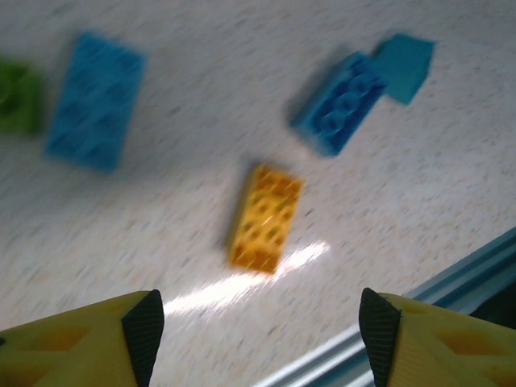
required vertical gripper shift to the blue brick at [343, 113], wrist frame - 28 millimetres up.
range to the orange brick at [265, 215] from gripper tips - 96 millimetres.
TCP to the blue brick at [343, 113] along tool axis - 132 millimetres.
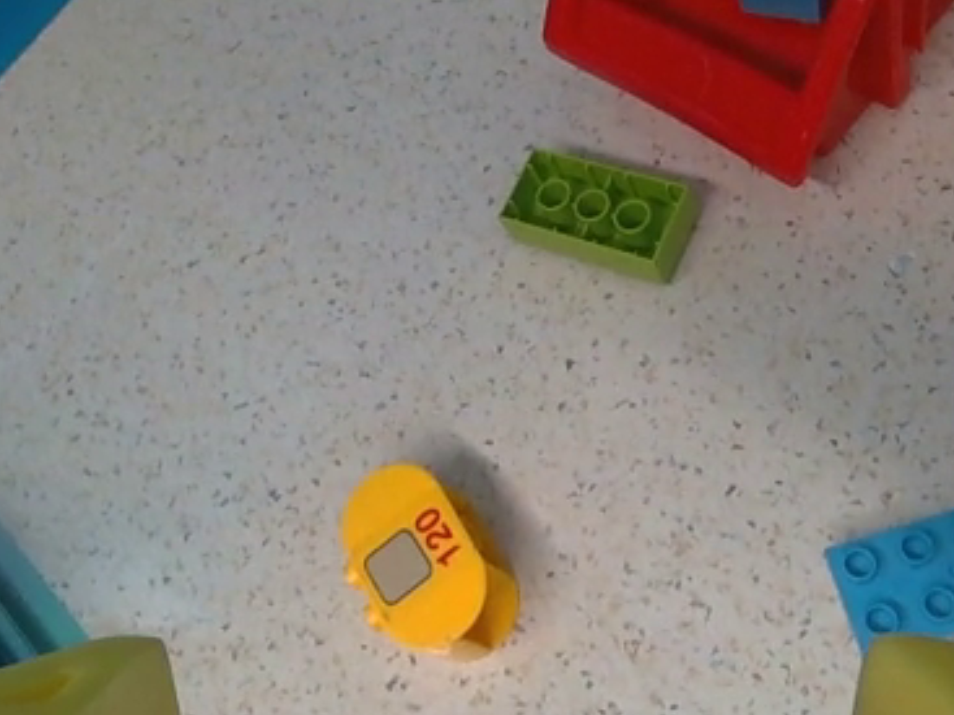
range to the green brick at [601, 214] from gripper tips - 278 millimetres.
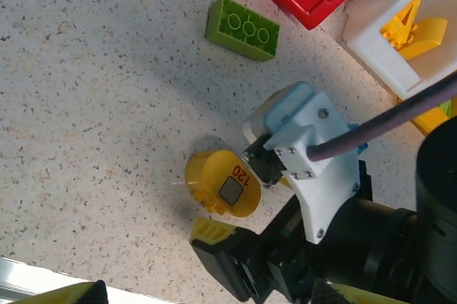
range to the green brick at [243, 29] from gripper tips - 256 millimetres.
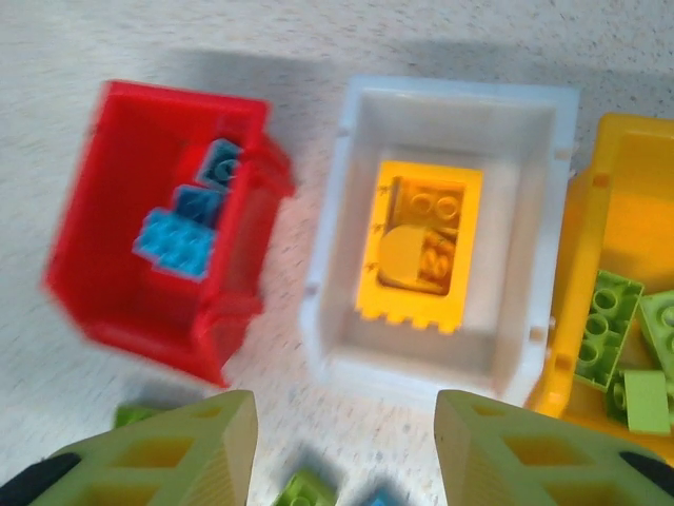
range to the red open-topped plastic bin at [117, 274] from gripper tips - 268 millimetres.
